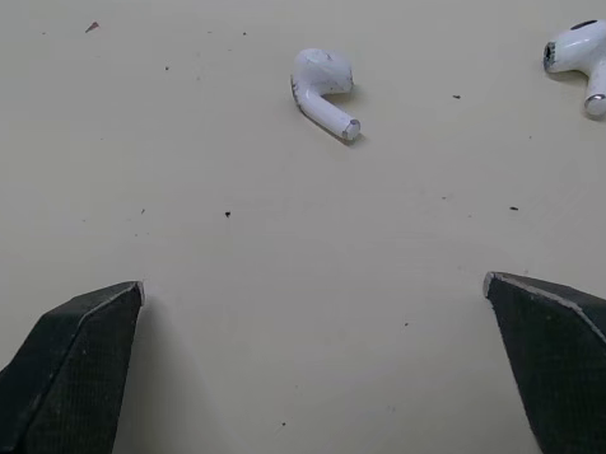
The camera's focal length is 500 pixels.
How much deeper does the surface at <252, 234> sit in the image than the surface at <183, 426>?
2.3 cm
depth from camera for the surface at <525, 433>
9.1 cm
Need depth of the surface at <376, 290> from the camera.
10.7 cm
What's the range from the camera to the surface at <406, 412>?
9.1 cm
